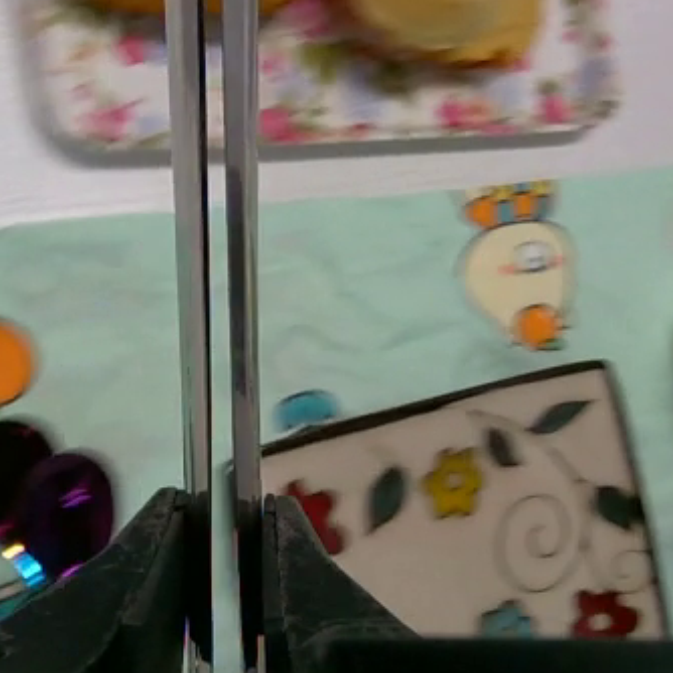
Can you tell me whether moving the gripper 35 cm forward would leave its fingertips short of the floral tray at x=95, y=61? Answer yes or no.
No.

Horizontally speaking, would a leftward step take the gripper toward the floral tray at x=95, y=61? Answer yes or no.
Yes.

